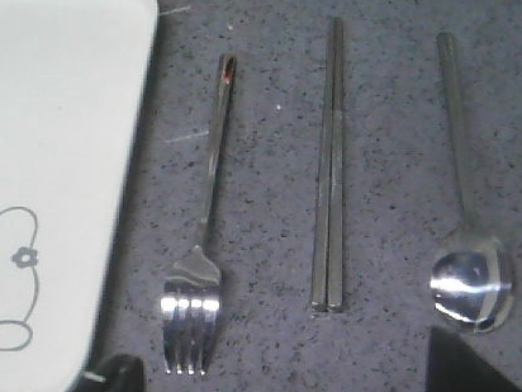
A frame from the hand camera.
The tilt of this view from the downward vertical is 34 degrees.
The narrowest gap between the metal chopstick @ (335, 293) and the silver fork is 5 cm.
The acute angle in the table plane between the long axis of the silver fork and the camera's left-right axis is 87 degrees.
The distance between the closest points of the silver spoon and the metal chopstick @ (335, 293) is 4 cm.
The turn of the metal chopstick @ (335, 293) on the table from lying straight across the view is 86 degrees.
